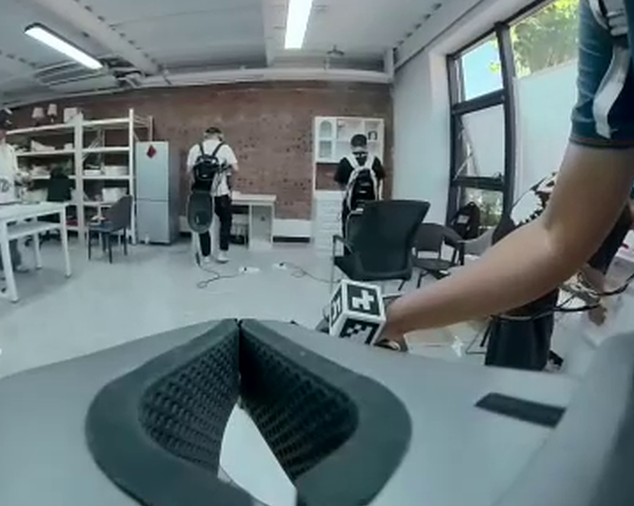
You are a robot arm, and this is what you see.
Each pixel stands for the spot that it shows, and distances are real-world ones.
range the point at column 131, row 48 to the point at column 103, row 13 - 1.1 meters
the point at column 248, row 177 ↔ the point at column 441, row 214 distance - 3.2 meters
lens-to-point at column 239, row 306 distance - 2.6 meters
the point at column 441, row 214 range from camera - 4.0 meters
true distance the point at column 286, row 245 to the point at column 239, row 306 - 2.3 meters
